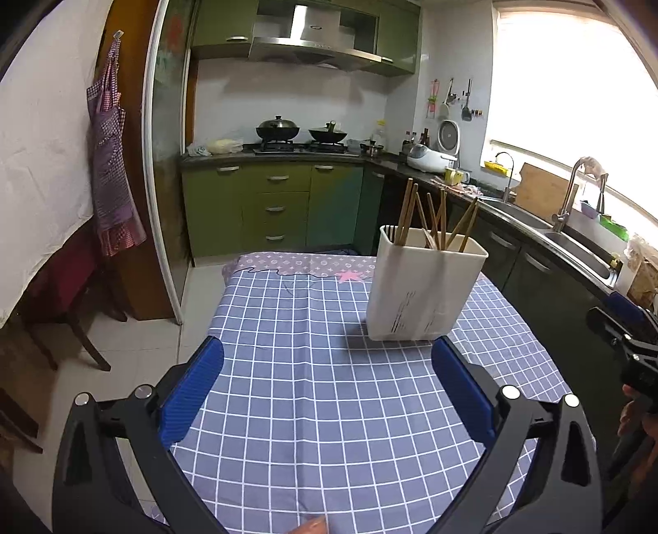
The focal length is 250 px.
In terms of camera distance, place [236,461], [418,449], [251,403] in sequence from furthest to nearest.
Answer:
[251,403]
[418,449]
[236,461]

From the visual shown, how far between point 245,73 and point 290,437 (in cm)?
227.0

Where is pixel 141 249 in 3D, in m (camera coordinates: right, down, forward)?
(-0.914, -0.098, 1.002)

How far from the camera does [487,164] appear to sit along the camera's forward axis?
50.76 inches

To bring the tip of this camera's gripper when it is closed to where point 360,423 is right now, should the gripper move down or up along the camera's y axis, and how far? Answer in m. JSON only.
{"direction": "down", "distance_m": 0.139}

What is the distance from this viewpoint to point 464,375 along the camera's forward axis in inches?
3.09

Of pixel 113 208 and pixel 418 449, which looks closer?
pixel 418 449

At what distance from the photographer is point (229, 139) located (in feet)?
5.612

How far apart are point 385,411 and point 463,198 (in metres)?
1.013

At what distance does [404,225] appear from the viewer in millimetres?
256

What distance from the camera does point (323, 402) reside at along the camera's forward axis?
0.878 feet

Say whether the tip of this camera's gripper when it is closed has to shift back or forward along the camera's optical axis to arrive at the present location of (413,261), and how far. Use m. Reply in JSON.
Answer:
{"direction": "forward", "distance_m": 0.151}

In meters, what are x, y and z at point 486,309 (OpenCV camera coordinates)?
(0.327, 0.083, 0.440)

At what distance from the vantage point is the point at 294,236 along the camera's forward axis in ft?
6.167

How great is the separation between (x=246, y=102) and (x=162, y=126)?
0.974m

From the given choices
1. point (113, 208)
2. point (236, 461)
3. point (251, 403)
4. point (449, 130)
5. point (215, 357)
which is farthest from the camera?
point (449, 130)

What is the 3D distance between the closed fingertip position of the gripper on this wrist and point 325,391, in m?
0.188

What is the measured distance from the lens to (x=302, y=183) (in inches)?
65.48

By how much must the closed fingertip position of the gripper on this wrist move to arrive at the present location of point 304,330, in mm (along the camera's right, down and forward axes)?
(-33, 56, 237)

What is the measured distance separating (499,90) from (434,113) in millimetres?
632

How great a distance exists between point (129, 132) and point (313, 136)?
1.377 m

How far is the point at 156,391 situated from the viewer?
0.215 ft

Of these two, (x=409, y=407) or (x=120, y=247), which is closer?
(x=409, y=407)

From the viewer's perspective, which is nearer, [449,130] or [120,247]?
[120,247]

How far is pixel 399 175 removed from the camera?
1375mm

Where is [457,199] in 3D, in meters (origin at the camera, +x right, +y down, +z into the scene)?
(0.590, -0.315, 1.001)

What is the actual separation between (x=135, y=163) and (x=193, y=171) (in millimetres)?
606
